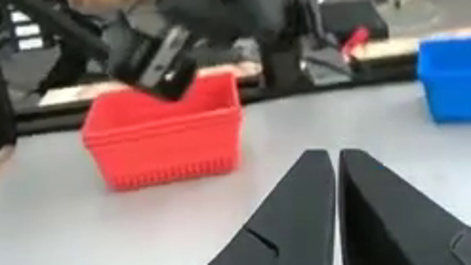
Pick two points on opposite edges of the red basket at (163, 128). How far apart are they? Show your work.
Physical size ≈ 14.8 cm
Opposite edges: (86, 148), (243, 117)
Apparent size = sqrt((243 - 86)^2 + (148 - 117)^2) = 160 px
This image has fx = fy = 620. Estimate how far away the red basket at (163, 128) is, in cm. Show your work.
Depth = focal length * physical size / apparent size = 620 * 14.8 / 160 = 57.4 cm
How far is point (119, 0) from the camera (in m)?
1.693
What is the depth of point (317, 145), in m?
0.636
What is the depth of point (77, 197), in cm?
61.0
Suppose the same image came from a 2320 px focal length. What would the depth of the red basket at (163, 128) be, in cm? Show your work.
Depth = focal length * physical size / apparent size = 2320 * 14.8 / 160 = 214.6 cm
